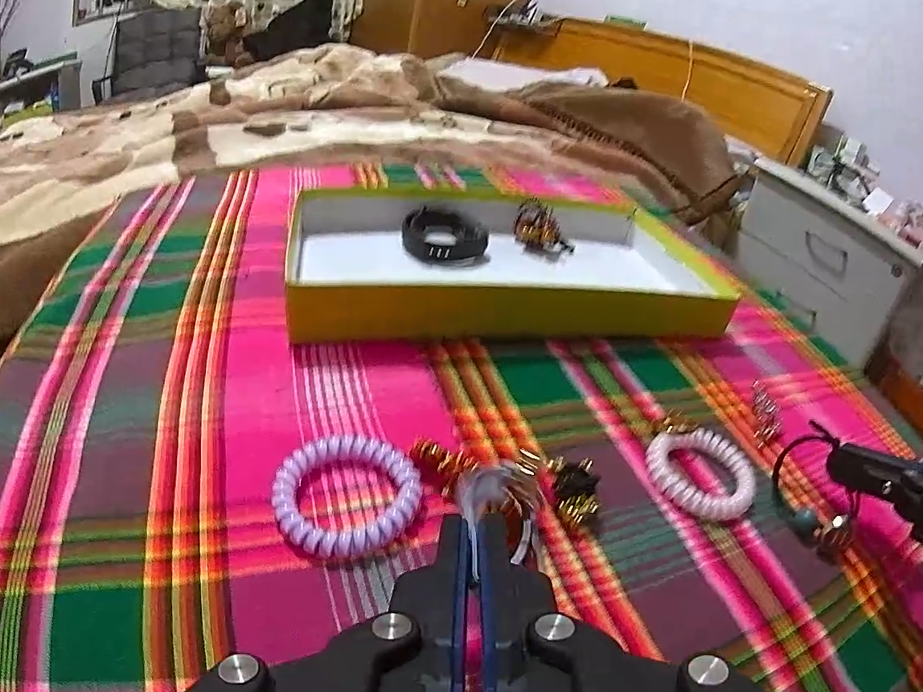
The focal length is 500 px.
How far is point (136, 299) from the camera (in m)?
0.24
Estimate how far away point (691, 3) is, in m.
1.14
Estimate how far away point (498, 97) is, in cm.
113.2
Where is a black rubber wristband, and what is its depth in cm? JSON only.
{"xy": [430, 220], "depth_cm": 34.8}
